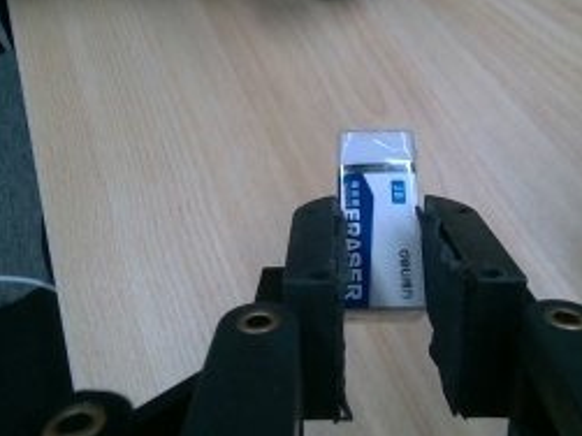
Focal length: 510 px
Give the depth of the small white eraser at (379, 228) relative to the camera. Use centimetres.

10.6 centimetres

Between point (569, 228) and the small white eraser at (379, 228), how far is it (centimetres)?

8.7 centimetres

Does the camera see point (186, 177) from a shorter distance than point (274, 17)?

yes

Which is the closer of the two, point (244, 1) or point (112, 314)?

point (112, 314)

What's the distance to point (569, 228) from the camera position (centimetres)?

15.5 centimetres

